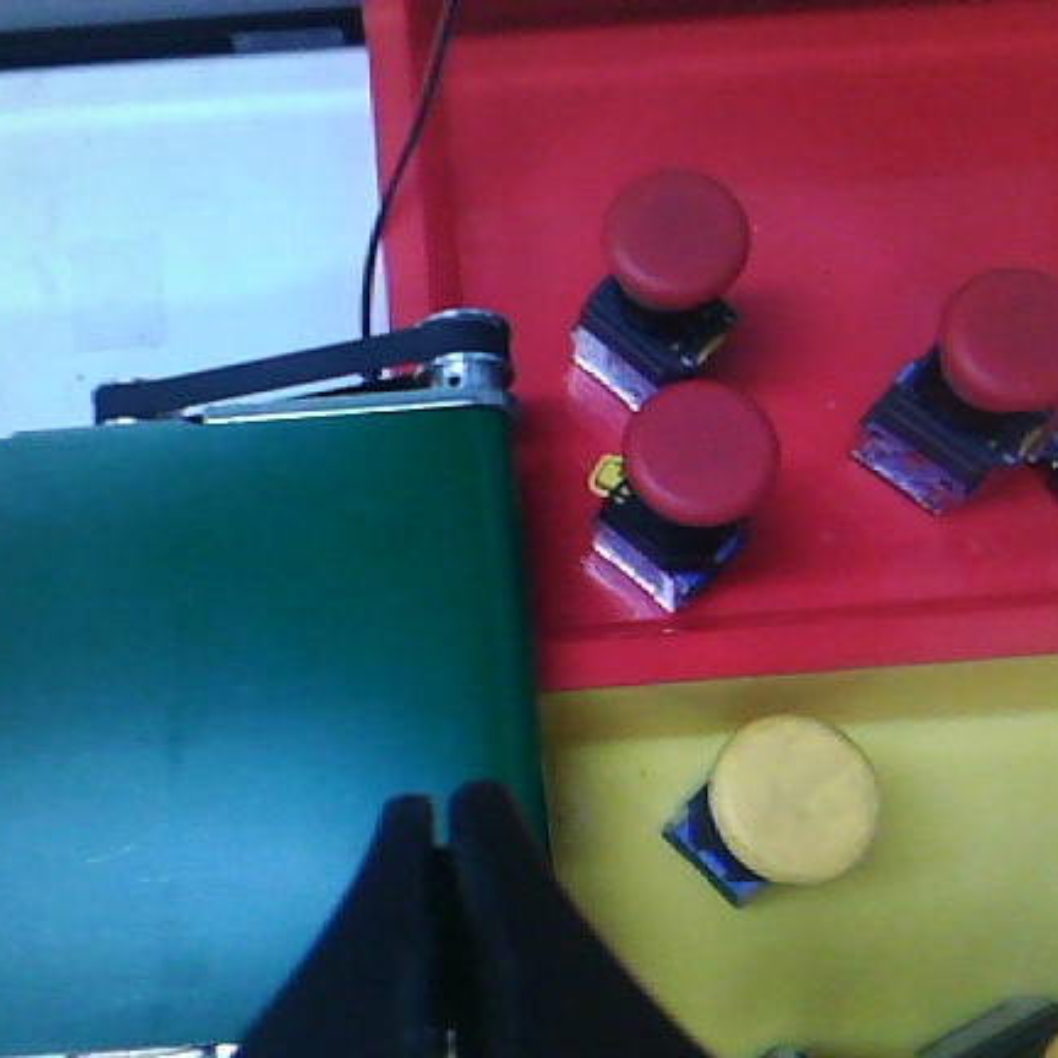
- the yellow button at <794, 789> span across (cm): 3.7
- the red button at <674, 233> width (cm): 3.7
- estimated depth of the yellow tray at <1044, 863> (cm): 33.7
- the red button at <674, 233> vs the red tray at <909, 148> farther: red tray
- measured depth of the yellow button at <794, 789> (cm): 27.2
